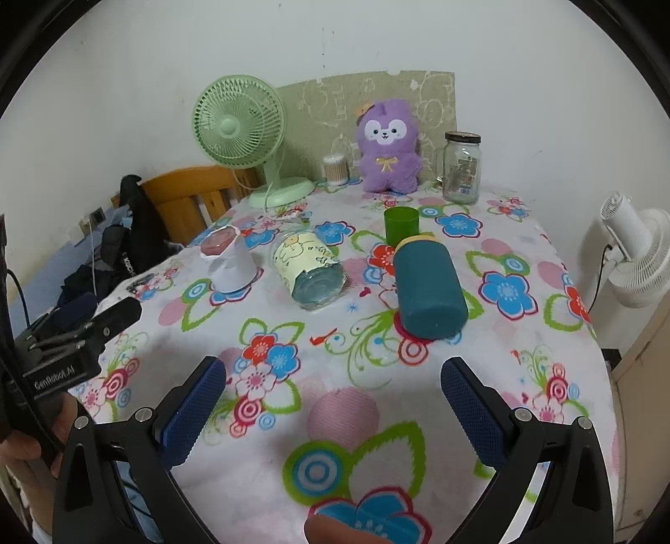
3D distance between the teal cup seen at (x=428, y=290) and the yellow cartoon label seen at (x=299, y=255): 5.3 in
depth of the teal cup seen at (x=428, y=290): 8.5 in
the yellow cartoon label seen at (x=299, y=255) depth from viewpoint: 10.5 in
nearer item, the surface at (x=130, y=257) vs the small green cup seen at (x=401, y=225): The small green cup seen at (x=401, y=225)
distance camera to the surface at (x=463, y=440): 6.1 in
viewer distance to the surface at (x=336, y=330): 10.4 in
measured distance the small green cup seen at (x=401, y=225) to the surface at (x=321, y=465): 11.8 in
